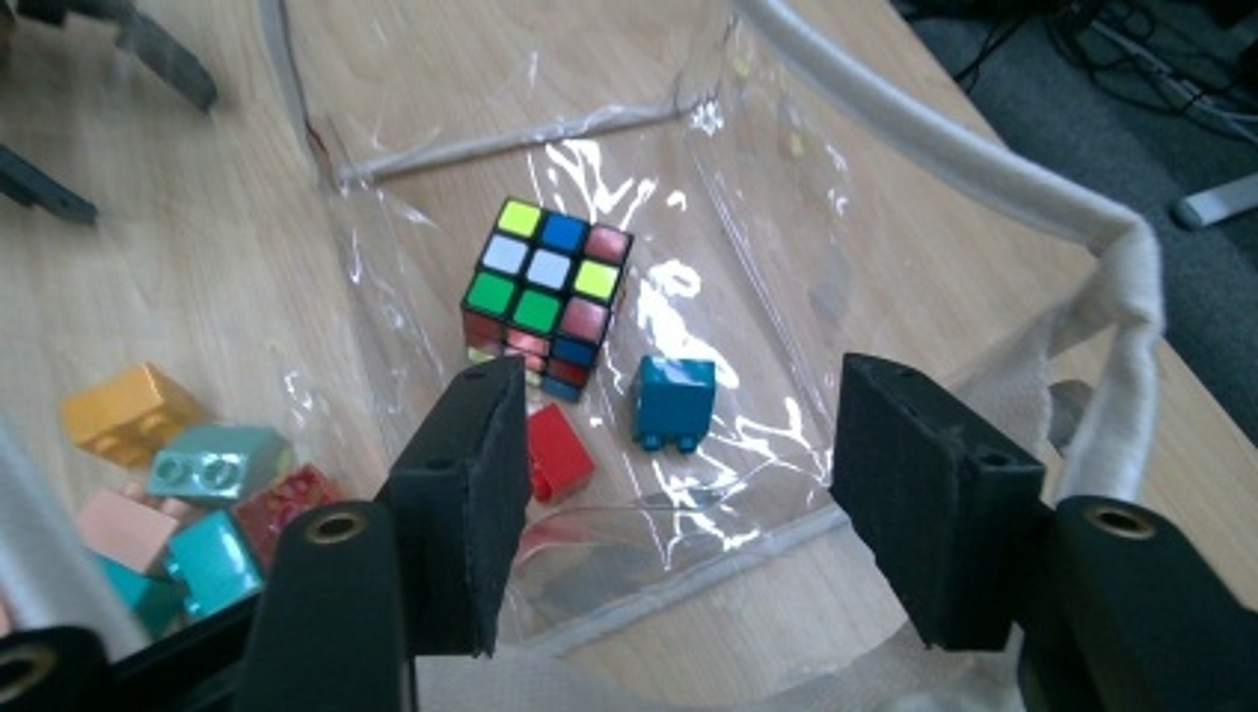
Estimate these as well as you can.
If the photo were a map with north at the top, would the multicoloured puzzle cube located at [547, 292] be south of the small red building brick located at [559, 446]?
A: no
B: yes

A

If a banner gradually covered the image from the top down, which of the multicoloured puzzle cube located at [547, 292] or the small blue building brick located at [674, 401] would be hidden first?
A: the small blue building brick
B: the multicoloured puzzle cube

B

